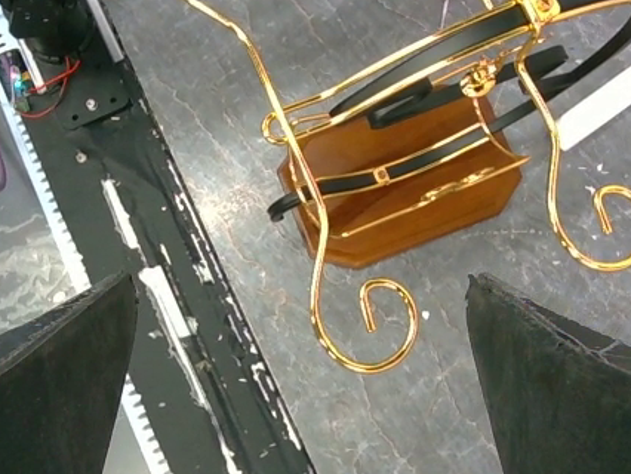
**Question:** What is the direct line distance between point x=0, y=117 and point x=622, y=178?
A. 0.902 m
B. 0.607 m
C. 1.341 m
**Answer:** B

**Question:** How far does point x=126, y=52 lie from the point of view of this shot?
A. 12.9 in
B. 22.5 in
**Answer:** B

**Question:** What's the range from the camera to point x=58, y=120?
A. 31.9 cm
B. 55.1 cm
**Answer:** B

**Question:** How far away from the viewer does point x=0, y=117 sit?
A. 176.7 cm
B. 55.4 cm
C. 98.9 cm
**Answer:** B

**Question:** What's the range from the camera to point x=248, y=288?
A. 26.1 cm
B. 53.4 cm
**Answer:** B

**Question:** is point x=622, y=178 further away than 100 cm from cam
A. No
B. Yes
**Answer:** A

